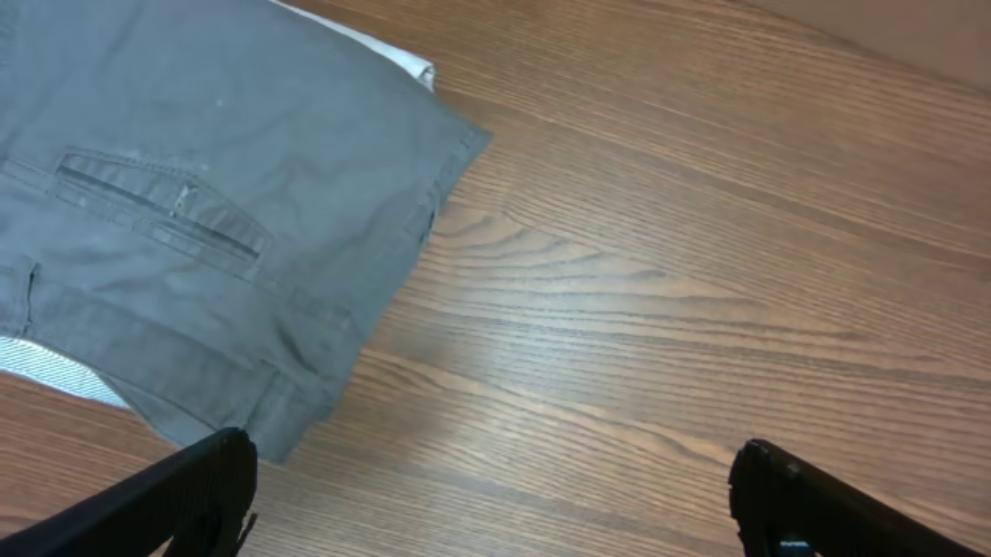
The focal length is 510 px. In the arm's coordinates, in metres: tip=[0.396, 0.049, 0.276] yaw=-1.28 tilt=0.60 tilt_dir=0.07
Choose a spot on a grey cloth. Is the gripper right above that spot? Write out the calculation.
Grey cloth: at (236, 161)
Where the gripper would land: (439, 372)
Gap right in the picture ≈ -0.130 m
Gap up in the picture ≈ 0.131 m
Picture right, in the arm's axes = (cos(yaw), sin(yaw)) = (cos(-1.28), sin(-1.28)) = (0.287, -0.958)
Picture up, in the arm's axes = (-sin(yaw), cos(yaw)) = (0.958, 0.287)
Move = gap right × picture right + gap up × picture up = -0.130 × (0.287, -0.958) + 0.131 × (0.958, 0.287) = (0.088, 0.162) m
New position = tip + move = (0.396, 0.049) + (0.088, 0.162) = (0.484, 0.211) m
Distance to move = √(0.088² + 0.162²) = 0.184 m
Lined up (within 0.02 m)? 0.184 ≥ 0.02, so no
